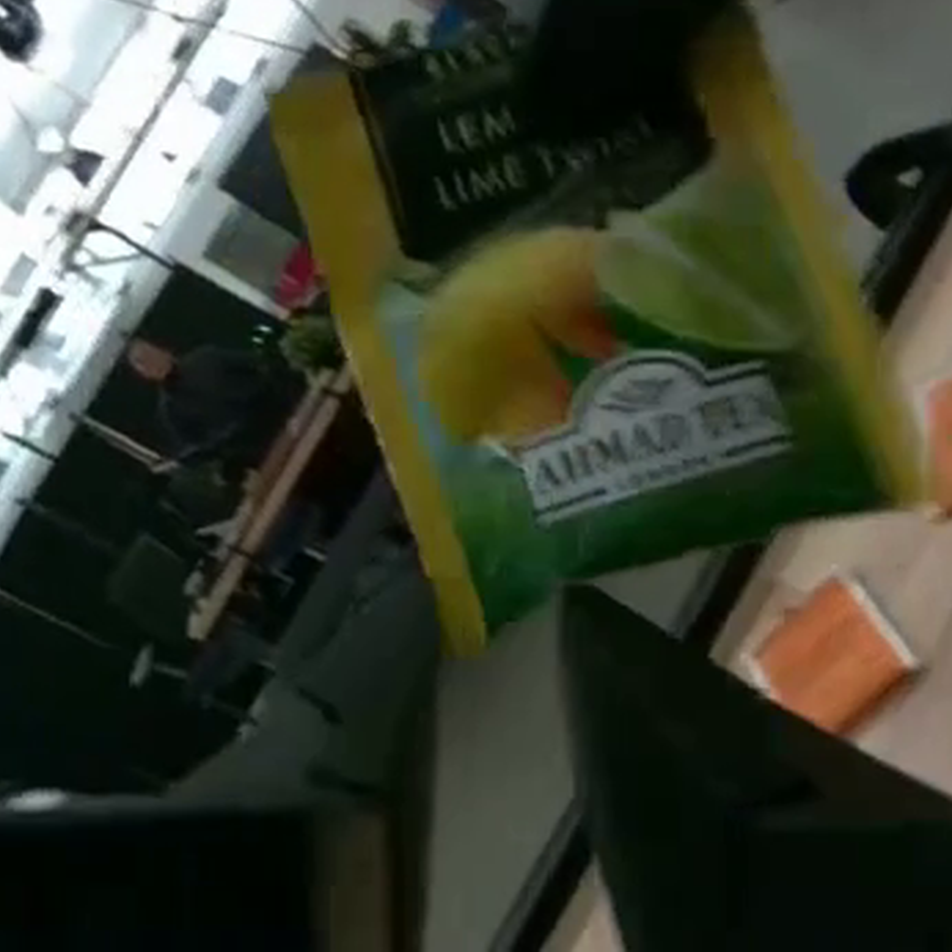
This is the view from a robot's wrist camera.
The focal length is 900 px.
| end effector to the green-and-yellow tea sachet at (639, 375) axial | 0.5 inches. |
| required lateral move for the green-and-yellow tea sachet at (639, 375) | Right. |
